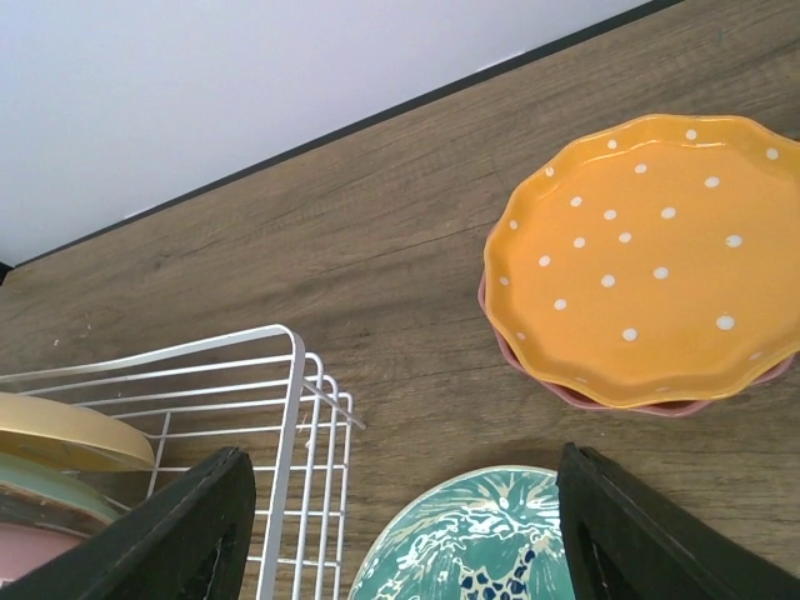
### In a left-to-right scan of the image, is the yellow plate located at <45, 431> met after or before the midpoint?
before

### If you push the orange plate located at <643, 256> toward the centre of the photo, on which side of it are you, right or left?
right

